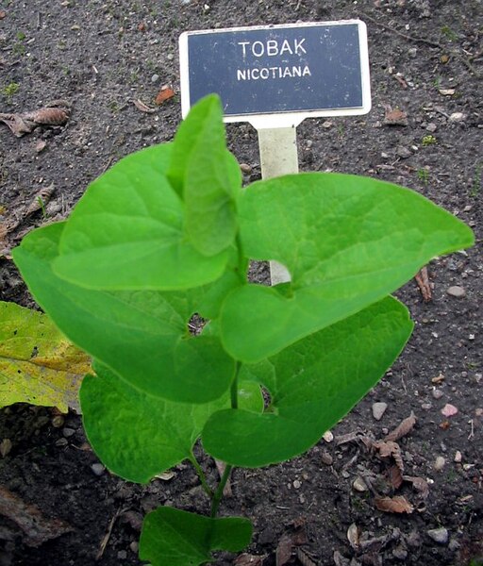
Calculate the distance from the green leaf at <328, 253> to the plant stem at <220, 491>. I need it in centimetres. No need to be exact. 18
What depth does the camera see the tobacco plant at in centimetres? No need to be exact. 47
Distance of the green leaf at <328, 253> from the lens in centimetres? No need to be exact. 50
